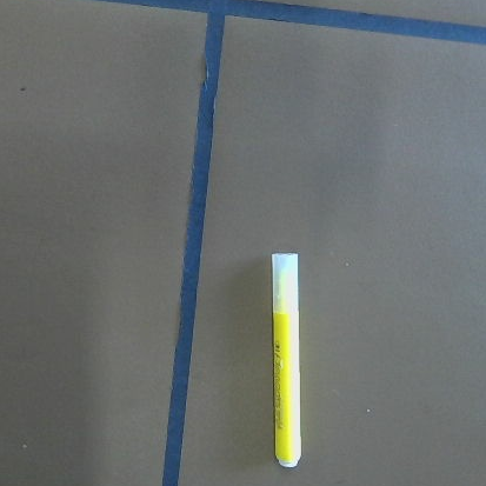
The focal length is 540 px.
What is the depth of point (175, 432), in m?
0.346
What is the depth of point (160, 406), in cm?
34.4
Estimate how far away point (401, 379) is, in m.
0.348
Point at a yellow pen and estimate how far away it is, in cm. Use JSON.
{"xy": [287, 359], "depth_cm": 33.6}
